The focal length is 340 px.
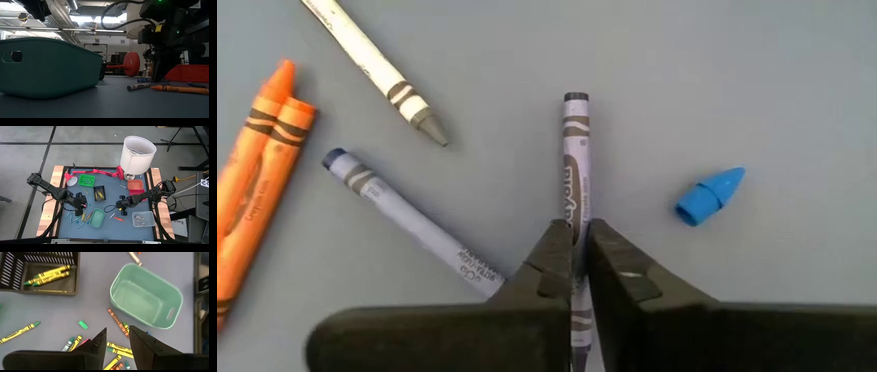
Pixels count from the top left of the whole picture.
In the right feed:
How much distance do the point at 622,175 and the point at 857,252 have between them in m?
0.09

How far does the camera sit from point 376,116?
114mm

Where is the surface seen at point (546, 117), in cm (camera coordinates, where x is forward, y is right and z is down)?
(11.4, 0.0, -2.3)

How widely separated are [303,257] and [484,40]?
0.316 feet

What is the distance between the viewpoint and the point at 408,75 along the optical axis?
11.4 centimetres

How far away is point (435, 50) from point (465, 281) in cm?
7.9

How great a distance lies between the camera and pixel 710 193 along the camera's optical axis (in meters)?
0.10

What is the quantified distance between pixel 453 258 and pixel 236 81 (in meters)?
0.10

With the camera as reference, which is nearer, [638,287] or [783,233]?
[638,287]

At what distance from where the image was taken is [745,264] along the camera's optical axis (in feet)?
0.37

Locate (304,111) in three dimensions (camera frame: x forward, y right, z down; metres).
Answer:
(0.109, -0.079, -0.024)

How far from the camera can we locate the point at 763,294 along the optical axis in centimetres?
11.3

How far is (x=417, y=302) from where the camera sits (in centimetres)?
11.3

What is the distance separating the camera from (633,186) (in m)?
0.11

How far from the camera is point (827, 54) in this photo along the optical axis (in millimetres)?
115

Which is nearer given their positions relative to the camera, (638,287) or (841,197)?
(638,287)
